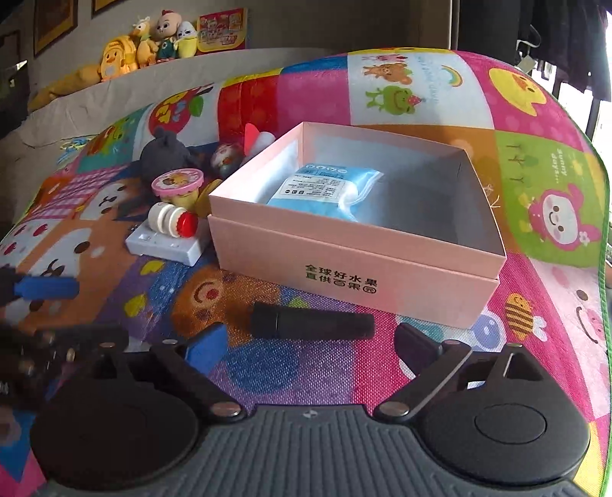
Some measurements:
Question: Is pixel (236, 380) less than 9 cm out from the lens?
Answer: No

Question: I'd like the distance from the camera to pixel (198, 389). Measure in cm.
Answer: 6.3 cm

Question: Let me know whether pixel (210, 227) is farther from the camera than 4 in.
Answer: Yes

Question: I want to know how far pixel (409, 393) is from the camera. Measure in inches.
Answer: 2.4 in

